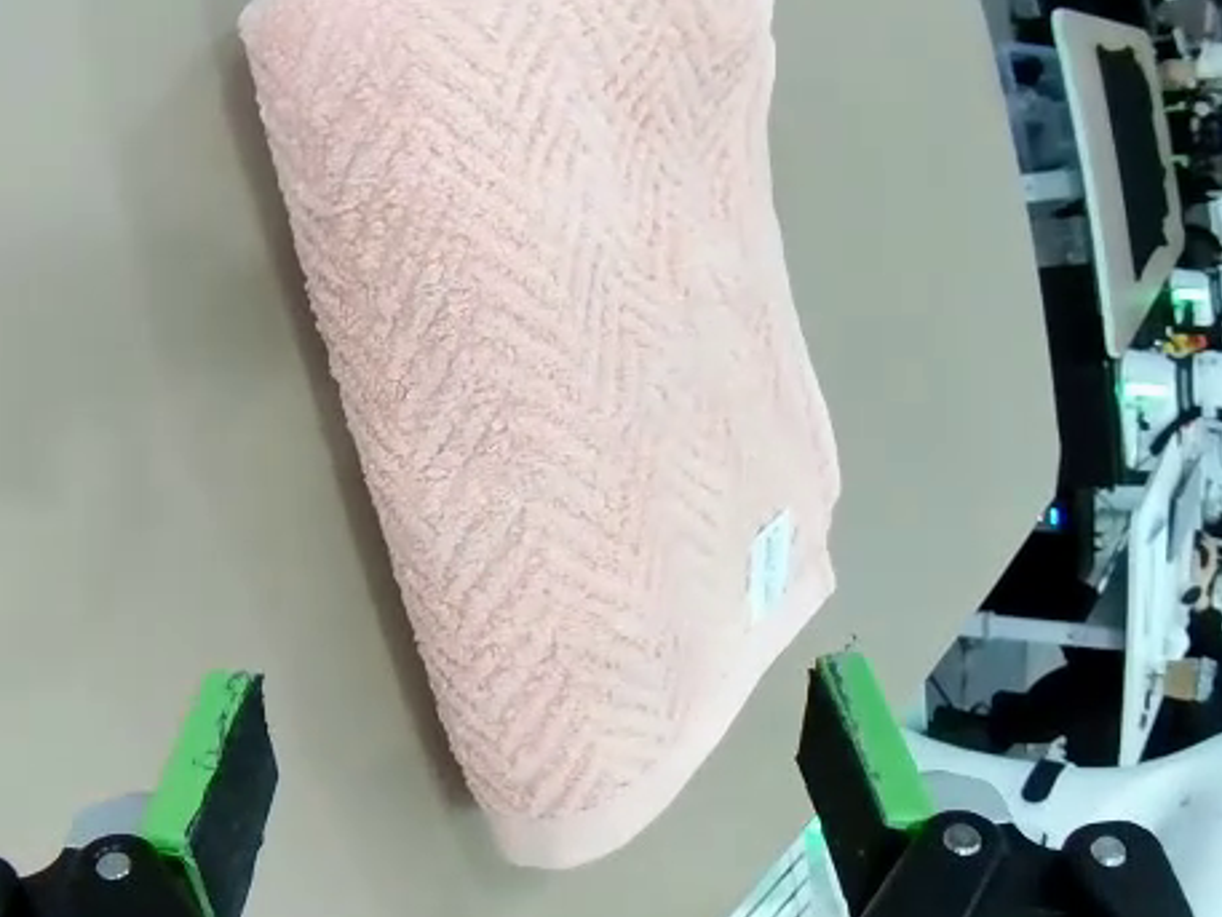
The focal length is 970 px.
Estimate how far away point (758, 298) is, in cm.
32.4
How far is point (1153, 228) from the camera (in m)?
1.806
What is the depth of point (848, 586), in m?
0.484
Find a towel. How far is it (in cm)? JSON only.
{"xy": [517, 132], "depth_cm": 23.8}
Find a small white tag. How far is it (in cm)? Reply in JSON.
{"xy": [771, 549], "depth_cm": 33.0}
